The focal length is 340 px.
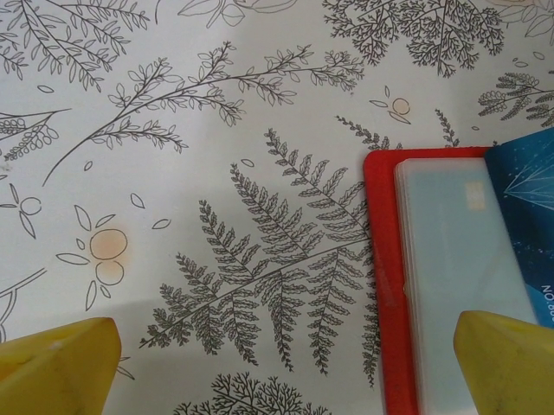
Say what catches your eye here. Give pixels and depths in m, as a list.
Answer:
- card holder [383, 286]: 0.124 m

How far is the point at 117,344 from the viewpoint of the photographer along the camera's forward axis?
0.094 metres

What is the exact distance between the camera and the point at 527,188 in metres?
0.123

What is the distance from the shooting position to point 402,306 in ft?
0.401

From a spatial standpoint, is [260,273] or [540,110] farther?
[540,110]

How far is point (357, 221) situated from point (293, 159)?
0.113ft

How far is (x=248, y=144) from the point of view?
0.427ft

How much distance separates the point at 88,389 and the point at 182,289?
44mm

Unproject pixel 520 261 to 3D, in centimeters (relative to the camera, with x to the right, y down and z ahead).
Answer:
(9.1, 2.0, 12.6)

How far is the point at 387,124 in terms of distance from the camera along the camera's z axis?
13.8 centimetres

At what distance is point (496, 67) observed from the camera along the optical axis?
0.147 metres

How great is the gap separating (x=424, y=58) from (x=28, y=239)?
171 millimetres

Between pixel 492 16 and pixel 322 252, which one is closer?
pixel 322 252

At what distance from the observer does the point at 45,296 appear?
0.378ft

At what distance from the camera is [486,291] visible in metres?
0.123

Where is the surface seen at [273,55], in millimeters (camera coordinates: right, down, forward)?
(-2, -62, 137)

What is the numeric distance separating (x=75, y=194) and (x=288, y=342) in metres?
0.094
